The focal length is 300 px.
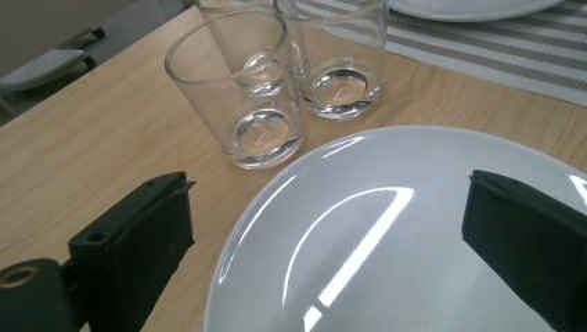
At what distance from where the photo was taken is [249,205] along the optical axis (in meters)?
0.172

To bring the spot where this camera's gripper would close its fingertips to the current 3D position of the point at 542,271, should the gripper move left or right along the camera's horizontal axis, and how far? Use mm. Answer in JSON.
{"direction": "right", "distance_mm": 46}

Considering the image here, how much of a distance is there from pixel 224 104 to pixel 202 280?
104 millimetres

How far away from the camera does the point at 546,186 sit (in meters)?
0.151

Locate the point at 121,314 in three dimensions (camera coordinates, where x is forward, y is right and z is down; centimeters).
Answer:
(6.2, -3.6, 3.1)

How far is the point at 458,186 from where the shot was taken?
0.170m

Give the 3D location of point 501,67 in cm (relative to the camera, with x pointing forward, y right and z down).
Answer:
(23.1, 16.3, -7.7)

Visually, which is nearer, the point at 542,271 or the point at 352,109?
the point at 542,271

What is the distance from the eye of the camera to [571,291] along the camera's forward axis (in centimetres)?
6.2

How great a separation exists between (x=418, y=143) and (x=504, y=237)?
0.364ft

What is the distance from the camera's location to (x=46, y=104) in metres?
0.341

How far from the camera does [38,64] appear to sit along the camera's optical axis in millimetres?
1522

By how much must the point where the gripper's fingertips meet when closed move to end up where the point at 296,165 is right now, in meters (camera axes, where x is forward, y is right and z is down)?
(0.071, -0.008, -0.007)

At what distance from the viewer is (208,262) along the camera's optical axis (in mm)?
184

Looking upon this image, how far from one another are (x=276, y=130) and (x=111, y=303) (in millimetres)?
148

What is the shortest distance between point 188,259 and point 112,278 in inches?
5.34

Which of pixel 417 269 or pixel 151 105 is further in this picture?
pixel 151 105

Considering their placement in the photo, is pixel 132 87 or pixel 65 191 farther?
pixel 132 87

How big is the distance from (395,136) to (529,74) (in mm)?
130

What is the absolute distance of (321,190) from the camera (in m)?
0.182

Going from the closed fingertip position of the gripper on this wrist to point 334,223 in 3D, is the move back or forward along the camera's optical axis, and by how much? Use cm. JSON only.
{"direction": "forward", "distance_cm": 6.1}

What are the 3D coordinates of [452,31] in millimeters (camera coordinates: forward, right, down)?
(270, 144, -122)

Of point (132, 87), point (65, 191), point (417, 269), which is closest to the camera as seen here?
point (417, 269)

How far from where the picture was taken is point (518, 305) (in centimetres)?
13.4

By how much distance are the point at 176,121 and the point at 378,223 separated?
0.658ft

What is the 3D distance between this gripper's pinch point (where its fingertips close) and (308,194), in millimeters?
69

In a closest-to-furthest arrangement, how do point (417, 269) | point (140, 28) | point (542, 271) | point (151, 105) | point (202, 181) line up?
point (542, 271), point (417, 269), point (202, 181), point (151, 105), point (140, 28)
